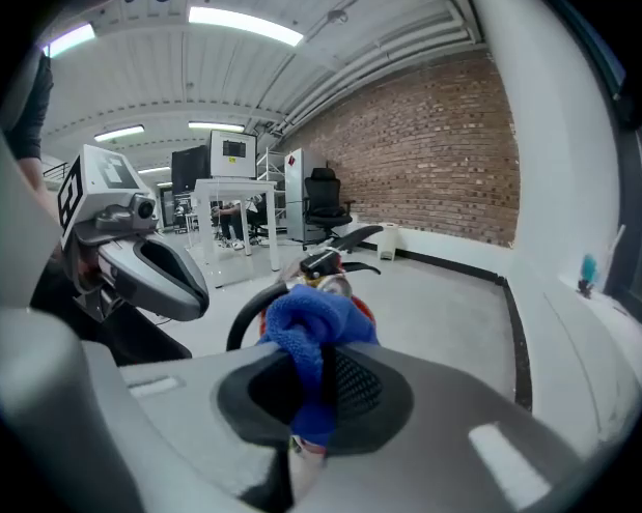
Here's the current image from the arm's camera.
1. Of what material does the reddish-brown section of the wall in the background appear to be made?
Brick.
2. Does the camera see the cloth near (313, 317) from a shorter distance than the surface at (200, 340)? (Y/N)
Y
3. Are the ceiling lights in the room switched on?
Yes, they are on.
4. Which one is less deep in the scene, the surface at (250, 261) or the surface at (256, 233)?
the surface at (250, 261)
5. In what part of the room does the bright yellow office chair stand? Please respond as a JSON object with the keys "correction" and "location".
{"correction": "The office chair is black, not bright yellow.", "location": "in the background, beside a tall grey cabinet"}
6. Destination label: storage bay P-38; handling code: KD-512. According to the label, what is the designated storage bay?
The designated storage bay is P-38.
7. What's the length of the vector from the cloth near (313, 317) to the surface at (182, 284) (centimetres)?
12 cm
